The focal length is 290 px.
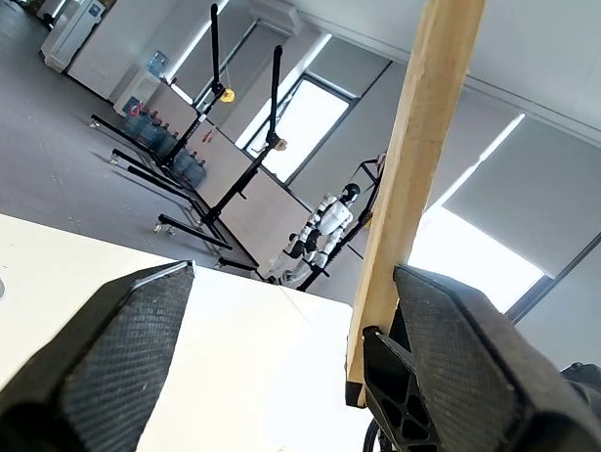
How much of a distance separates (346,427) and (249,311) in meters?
0.284

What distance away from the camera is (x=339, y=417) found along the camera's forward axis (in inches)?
20.69

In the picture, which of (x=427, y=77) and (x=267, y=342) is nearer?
(x=427, y=77)

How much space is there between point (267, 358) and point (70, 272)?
32.6 cm

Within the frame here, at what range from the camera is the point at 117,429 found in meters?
0.059

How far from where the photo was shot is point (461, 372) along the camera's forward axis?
60mm

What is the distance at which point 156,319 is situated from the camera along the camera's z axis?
7.5cm

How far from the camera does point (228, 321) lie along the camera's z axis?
1.734ft

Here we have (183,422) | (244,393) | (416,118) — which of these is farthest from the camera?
(244,393)

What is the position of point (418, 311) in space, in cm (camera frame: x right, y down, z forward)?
(3.3, 2.4, 8.2)

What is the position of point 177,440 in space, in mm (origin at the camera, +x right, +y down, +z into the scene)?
(-120, 209, 277)

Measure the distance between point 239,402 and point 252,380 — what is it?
5.8 cm

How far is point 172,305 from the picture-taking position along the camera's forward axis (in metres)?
0.085

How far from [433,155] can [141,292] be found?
3.81 inches

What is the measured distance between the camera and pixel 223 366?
41.7 cm

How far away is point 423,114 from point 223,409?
0.384 m

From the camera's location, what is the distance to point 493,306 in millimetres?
64

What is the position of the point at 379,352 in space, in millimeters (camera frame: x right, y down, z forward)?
(32, 52, 118)

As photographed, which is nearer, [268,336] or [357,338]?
[357,338]

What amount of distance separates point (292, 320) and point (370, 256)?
2.267ft

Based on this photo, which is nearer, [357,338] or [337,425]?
[357,338]

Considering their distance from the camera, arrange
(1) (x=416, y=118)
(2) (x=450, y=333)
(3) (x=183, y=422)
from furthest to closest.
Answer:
1. (3) (x=183, y=422)
2. (1) (x=416, y=118)
3. (2) (x=450, y=333)

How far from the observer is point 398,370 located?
11.6 centimetres
